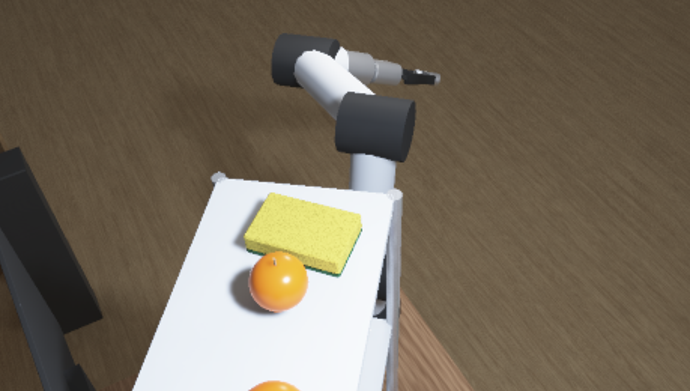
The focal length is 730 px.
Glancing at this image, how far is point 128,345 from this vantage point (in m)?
2.38

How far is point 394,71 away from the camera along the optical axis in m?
1.43

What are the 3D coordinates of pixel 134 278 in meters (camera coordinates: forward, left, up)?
(2.574, 0.763, -0.302)

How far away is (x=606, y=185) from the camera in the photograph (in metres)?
2.79

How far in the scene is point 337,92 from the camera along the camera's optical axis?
117.9 cm

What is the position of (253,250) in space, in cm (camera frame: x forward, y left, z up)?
(78.6, 10.0, -6.0)

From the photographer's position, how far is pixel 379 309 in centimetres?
131.4

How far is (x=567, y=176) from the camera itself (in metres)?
2.83

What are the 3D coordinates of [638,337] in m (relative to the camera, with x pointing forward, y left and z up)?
(2.344, -0.901, -0.441)

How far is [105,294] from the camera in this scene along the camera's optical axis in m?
2.53

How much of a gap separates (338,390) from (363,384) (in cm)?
29.8

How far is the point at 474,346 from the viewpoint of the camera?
2.34 meters

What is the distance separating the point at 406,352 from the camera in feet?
4.28

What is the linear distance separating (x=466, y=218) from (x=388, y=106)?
5.471 ft
